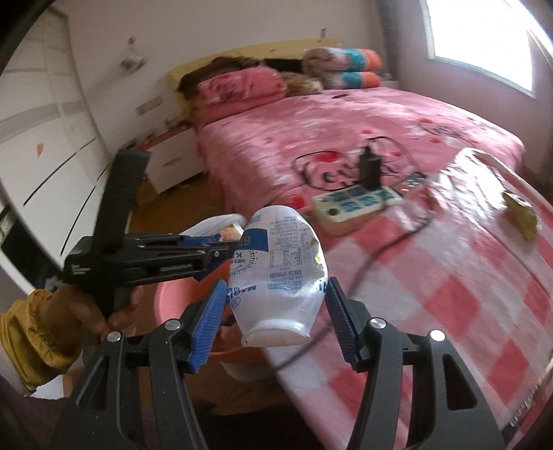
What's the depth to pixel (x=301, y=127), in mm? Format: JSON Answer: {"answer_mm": 858}
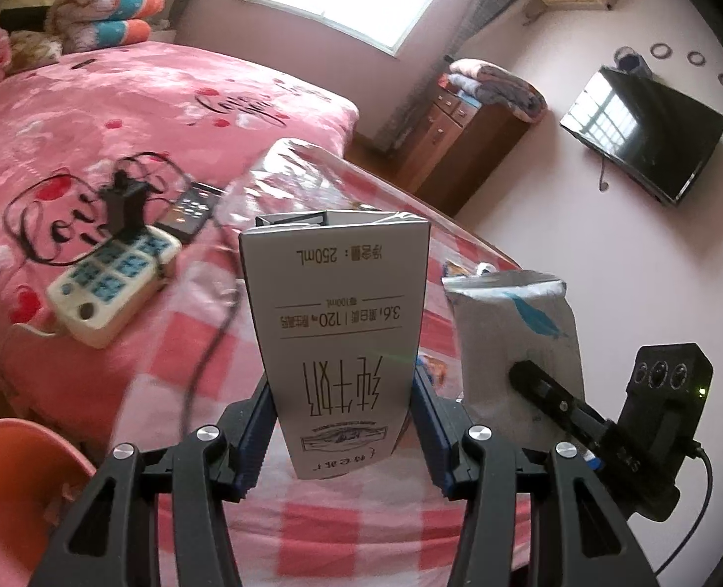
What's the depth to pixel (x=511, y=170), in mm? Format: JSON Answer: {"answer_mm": 1387}
